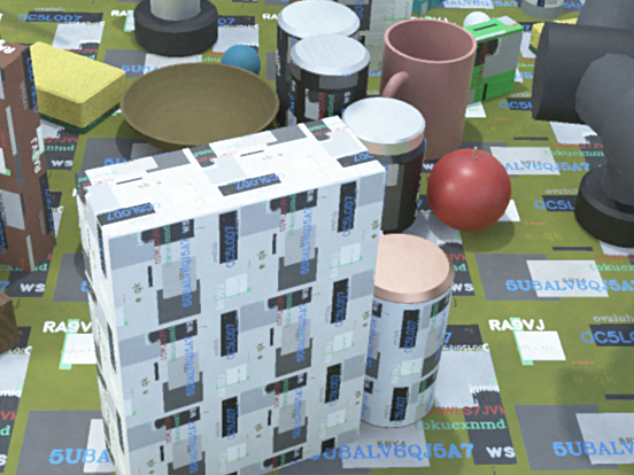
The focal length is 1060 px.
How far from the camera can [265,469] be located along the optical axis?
68.3 cm

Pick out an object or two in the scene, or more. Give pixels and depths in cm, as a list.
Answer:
- box (231, 304): 58.0 cm
- bowl (198, 104): 101.7 cm
- sponge (75, 88): 97.3 cm

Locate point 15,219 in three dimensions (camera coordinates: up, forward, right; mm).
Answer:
(13, 798, -225)

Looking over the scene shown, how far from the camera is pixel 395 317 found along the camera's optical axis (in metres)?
0.65

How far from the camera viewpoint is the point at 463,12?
1.21 metres

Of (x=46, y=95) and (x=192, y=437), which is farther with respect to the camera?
(x=46, y=95)

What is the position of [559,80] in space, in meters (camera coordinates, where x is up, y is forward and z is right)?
(0.094, 0.634, 0.146)

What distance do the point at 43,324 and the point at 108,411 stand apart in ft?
0.53

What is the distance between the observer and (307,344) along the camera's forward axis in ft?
2.06

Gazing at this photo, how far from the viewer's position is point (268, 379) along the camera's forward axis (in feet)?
2.07

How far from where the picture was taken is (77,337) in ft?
2.54

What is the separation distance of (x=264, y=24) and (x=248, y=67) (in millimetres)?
145

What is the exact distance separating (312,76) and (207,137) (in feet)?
0.53

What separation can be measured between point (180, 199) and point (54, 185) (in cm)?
40.7

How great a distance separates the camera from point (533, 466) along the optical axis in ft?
2.30

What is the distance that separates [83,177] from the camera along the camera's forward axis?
0.55 m
